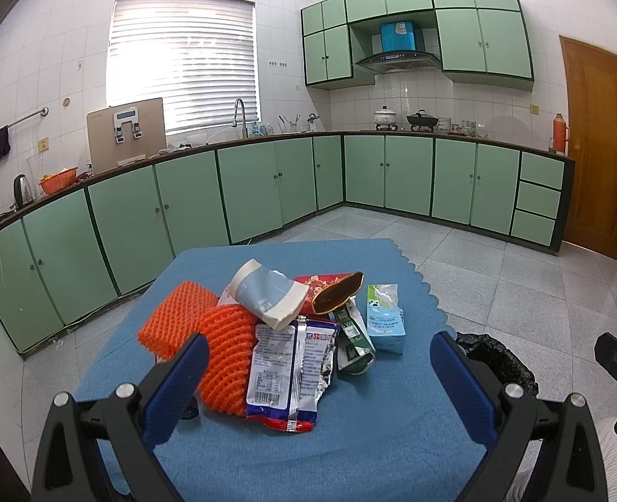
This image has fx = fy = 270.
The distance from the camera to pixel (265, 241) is 206.9 centimeters.
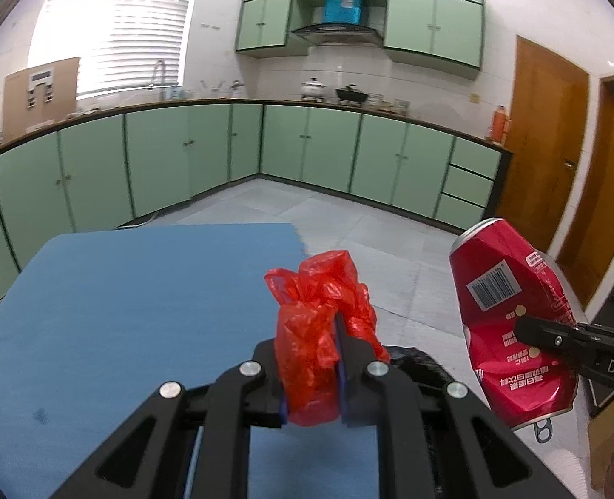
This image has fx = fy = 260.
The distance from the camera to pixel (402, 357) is 48.2 centimeters.
